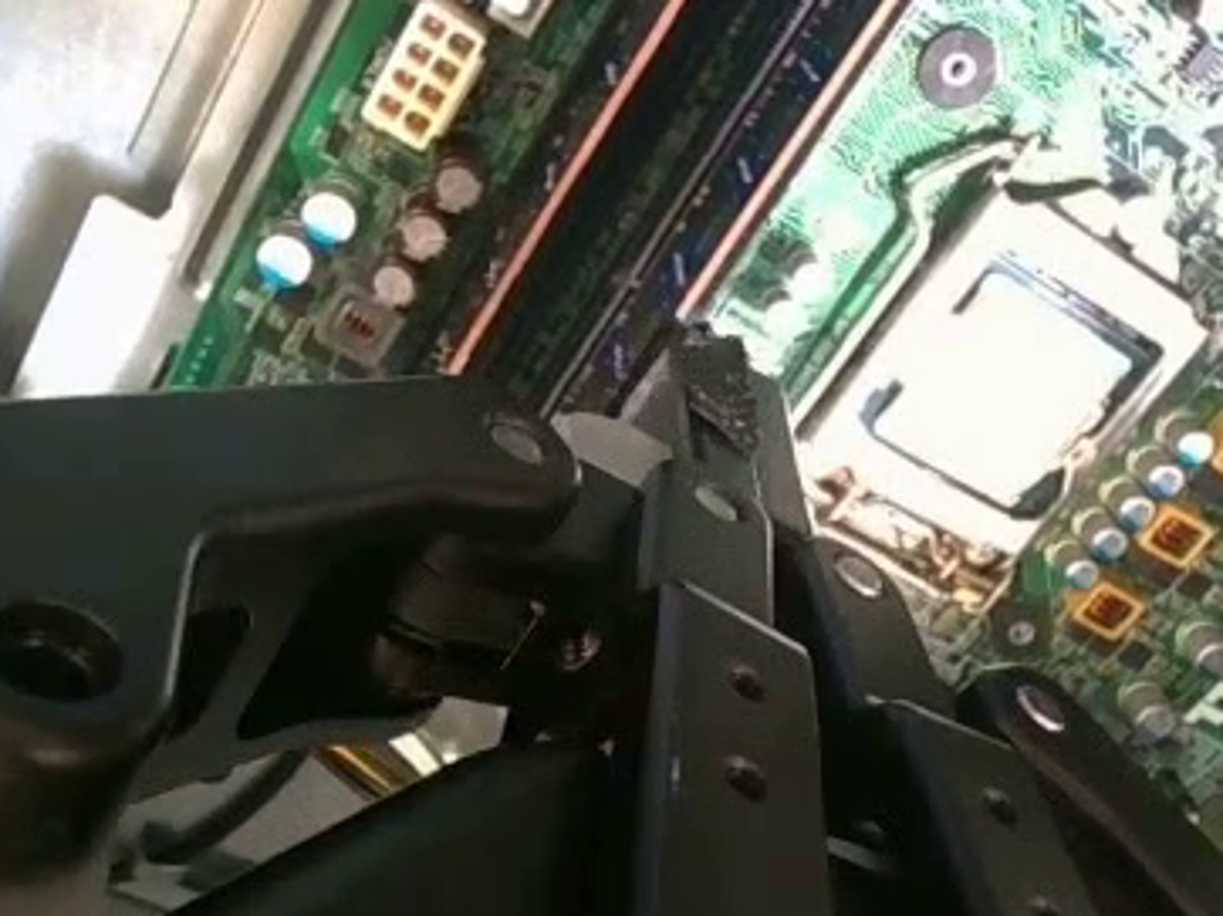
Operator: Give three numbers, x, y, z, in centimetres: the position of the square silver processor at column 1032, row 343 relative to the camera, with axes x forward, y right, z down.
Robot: (21.7, 6.1, -2.2)
